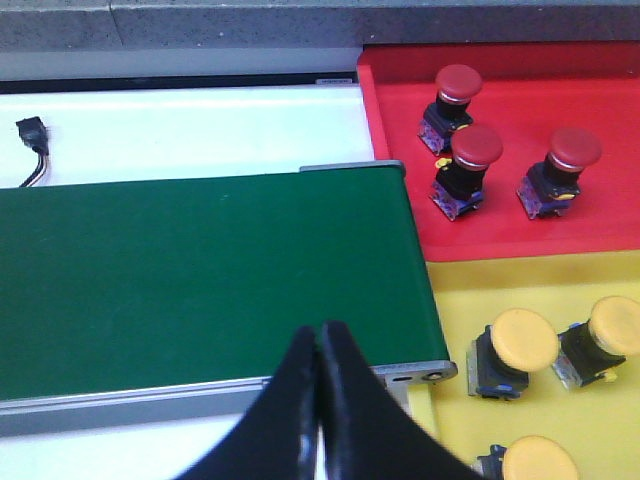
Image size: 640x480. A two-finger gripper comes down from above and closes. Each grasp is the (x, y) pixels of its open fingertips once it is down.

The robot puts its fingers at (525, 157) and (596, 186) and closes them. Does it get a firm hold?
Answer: Yes

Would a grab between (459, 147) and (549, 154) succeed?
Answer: No

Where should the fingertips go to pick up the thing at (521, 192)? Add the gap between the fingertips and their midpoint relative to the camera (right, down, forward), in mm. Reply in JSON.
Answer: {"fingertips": [[526, 153], [597, 188]], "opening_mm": 58, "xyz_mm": [192, -46, 390]}

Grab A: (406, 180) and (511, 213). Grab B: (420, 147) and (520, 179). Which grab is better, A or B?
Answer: B

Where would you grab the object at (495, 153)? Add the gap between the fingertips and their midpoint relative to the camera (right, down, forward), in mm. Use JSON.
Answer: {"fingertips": [[430, 157], [504, 183]], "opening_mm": 60, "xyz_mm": [119, -46, 393]}

